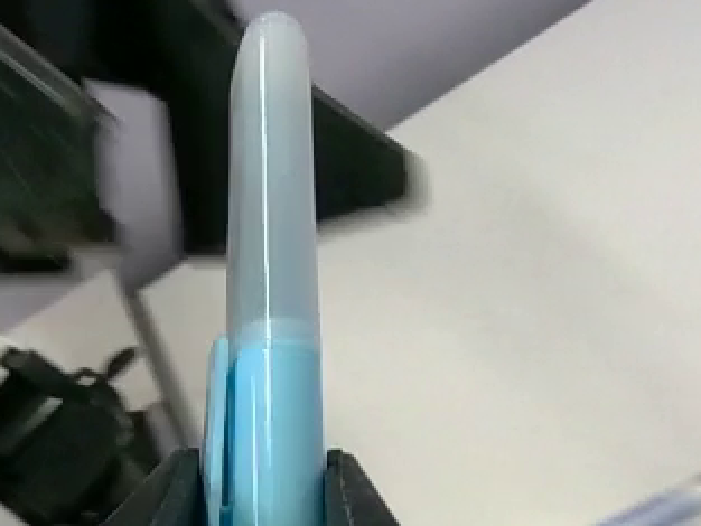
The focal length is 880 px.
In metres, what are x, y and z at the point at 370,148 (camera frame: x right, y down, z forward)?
(0.004, -0.025, 0.200)

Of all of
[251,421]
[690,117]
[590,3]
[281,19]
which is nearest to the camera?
[251,421]

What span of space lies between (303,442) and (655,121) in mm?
569

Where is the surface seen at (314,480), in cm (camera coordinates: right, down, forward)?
(-0.5, 3.2, 12.7)

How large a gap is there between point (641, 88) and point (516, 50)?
138mm

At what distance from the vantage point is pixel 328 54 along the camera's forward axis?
76.4 centimetres

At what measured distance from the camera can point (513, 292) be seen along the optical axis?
574mm

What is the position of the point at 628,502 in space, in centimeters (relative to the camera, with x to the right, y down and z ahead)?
(13.9, 12.1, 43.9)

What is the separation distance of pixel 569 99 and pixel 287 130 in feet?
1.88

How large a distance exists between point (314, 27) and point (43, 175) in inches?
25.49

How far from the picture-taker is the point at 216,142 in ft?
0.74

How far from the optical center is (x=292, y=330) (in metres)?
0.14

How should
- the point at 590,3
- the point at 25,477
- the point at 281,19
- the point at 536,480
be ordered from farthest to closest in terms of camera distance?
the point at 590,3 > the point at 536,480 > the point at 25,477 > the point at 281,19

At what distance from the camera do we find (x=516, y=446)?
48.8 cm

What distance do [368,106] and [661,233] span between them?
0.32 metres

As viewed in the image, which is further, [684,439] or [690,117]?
[690,117]

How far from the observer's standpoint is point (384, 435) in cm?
53.1

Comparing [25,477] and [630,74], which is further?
[630,74]

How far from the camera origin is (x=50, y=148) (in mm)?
126

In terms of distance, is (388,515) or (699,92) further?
(699,92)

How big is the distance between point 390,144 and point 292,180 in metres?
0.05

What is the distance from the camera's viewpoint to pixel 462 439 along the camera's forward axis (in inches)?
19.89

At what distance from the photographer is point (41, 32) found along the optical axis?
0.22 m
